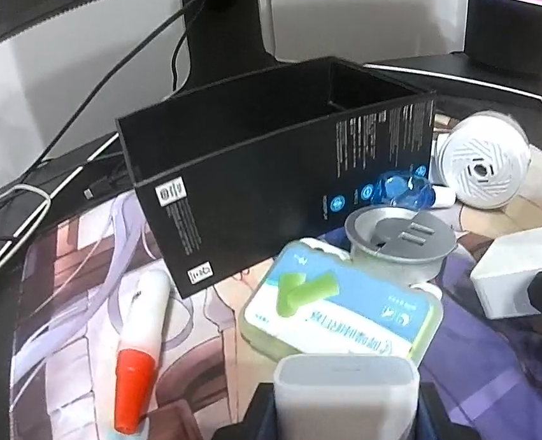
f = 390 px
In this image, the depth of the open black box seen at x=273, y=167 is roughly 7.6 in.
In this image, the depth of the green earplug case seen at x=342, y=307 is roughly 6.2 in.
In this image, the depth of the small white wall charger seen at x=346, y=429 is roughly 3.7 in.
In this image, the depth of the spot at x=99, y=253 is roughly 10.2 in.
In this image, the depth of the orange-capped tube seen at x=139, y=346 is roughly 6.5 in.
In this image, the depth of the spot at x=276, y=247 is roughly 8.7 in.
